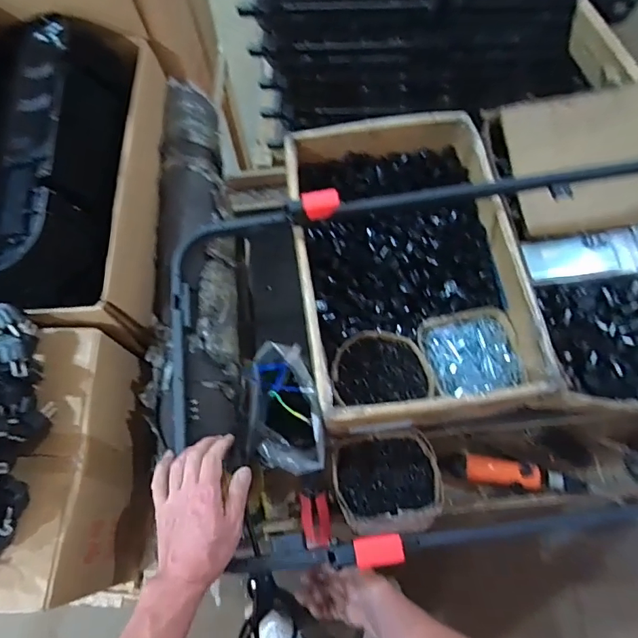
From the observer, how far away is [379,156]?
3.012 feet

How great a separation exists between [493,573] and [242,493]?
1247 millimetres

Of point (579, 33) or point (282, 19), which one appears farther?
point (282, 19)

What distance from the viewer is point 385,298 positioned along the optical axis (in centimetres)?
85.2

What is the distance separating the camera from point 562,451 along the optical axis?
85.6 cm

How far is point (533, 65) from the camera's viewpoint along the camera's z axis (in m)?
1.393

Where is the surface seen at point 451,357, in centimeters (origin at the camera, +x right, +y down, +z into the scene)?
(22.5, 6.4, 81.1)

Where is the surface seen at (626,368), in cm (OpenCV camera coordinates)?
(51.8, 8.3, 81.6)

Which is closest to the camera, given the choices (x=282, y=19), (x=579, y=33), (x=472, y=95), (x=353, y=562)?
(x=353, y=562)

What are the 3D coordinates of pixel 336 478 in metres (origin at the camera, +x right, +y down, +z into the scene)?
(0.028, 0.255, 0.769)

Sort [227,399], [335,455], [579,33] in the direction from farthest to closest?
[579,33] → [335,455] → [227,399]

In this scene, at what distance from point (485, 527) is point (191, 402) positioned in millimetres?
1207

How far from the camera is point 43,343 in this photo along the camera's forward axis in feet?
2.098

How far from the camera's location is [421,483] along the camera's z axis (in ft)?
2.534

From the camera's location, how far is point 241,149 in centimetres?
143.2

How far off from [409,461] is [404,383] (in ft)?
0.423

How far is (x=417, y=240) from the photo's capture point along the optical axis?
35.05 inches

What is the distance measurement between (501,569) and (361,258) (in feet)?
3.748

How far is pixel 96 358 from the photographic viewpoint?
641 millimetres

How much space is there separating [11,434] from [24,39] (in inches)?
26.11

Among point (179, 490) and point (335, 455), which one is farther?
point (335, 455)

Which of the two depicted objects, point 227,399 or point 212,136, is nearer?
point 227,399

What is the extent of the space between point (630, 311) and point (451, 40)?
3.450 ft
